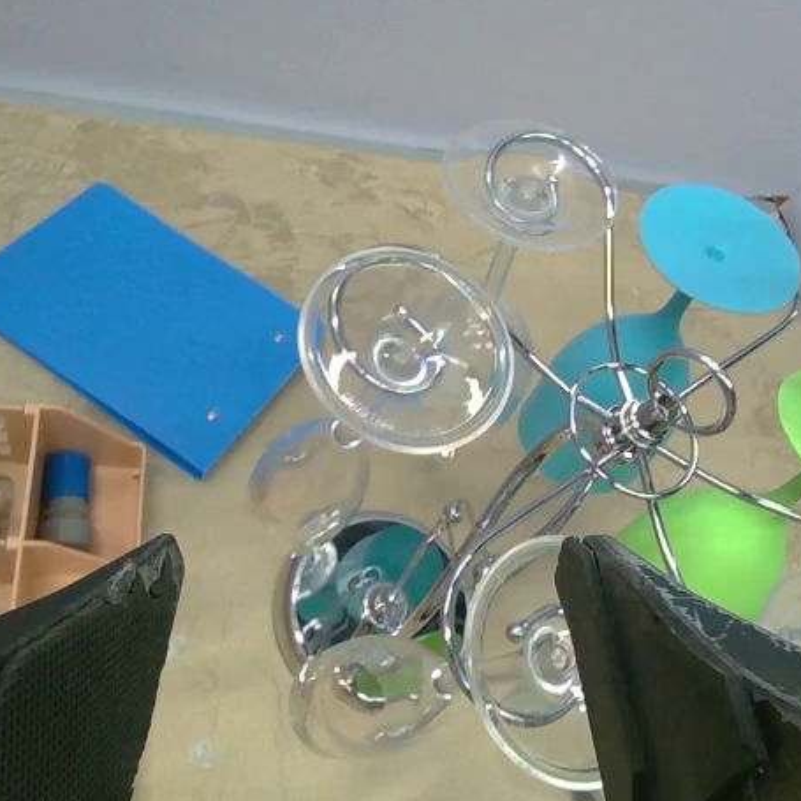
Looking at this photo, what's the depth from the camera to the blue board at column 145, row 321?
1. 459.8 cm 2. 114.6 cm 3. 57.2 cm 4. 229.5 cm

3

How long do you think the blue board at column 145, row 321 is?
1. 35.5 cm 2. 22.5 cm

2

